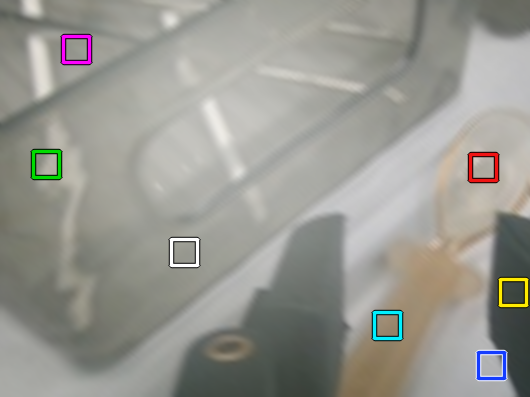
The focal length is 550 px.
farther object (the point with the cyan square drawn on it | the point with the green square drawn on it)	the point with the cyan square drawn on it
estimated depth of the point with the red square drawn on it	7 inches
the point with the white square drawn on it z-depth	5 inches
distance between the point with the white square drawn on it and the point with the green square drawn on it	2 inches
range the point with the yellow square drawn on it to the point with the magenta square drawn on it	8 inches
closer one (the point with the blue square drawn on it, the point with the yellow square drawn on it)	the point with the yellow square drawn on it
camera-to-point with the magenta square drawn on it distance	9 inches
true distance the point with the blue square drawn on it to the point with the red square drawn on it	3 inches
